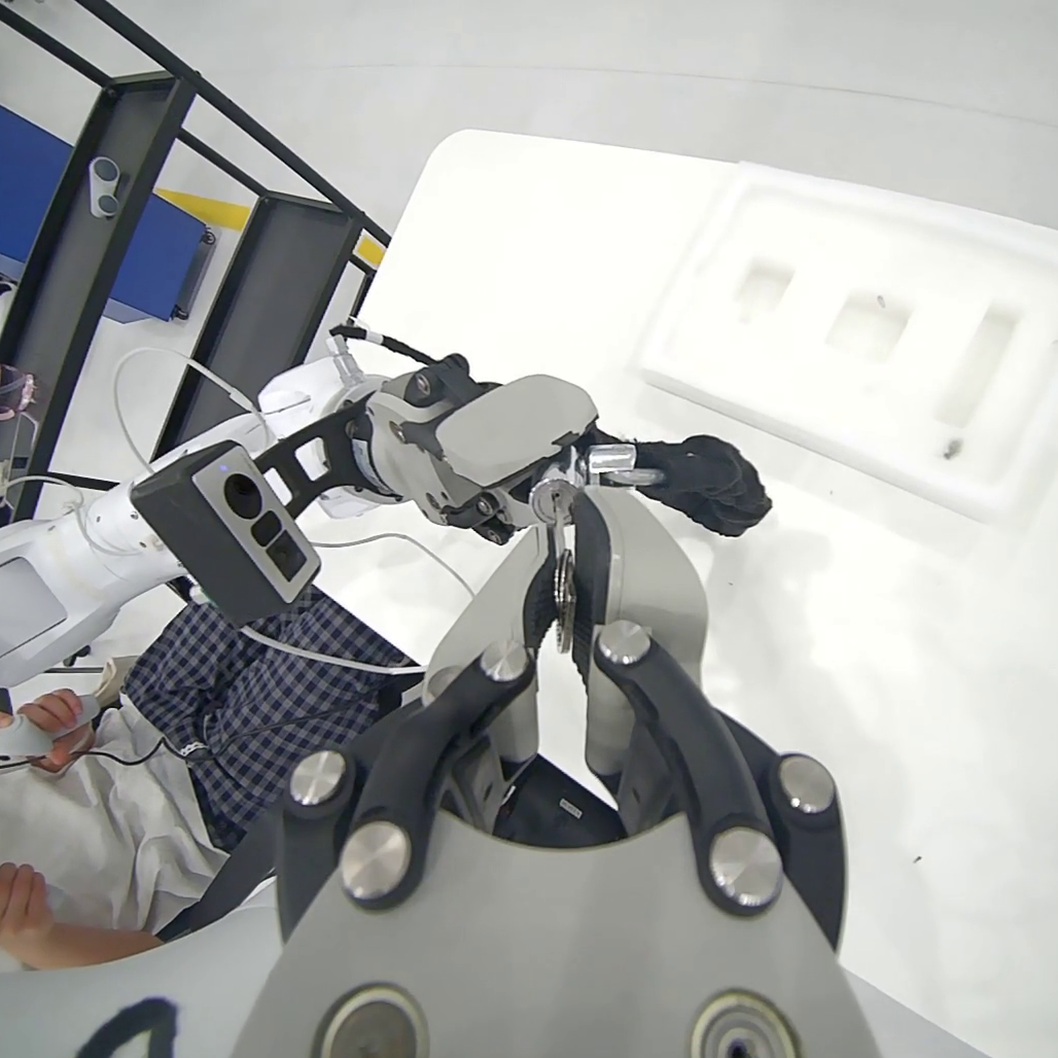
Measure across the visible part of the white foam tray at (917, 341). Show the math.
Physical size ≈ 22.1 cm
Edges: (826, 455), (932, 201)
Size in pixels = √((932 - 826)² + (455 - 201)²) = 275 px
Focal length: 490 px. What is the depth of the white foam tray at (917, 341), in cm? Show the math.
Distance = focal length · physical size / size in pixels = 490 · 22.1 / 275 = 39.4 cm
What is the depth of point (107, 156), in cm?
75.2
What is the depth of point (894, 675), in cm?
37.6
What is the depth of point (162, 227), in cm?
159.5
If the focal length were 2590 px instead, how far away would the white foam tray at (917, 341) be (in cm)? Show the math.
Distance = focal length · physical size / size in pixels = 2590 · 22.1 / 275 = 208.1 cm
